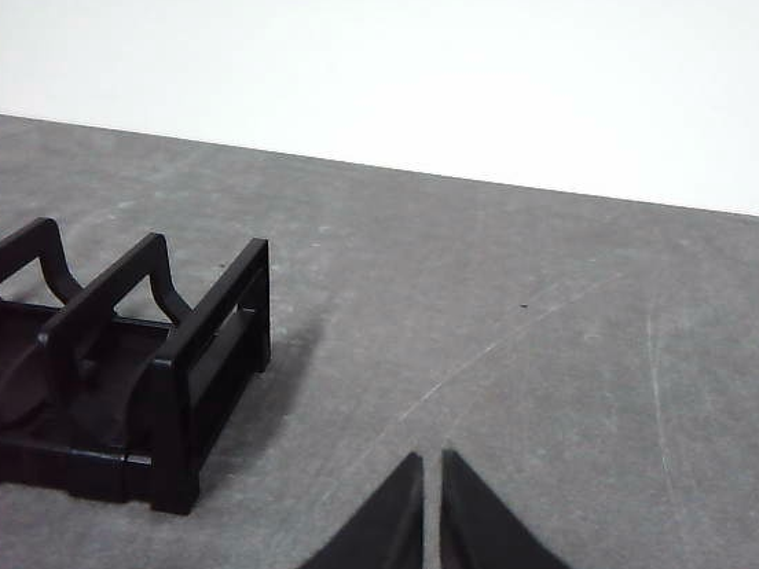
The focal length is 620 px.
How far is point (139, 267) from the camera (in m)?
0.301
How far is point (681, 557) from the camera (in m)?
0.278
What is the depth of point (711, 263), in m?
0.583
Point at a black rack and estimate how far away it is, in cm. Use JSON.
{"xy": [106, 407], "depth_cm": 28.8}
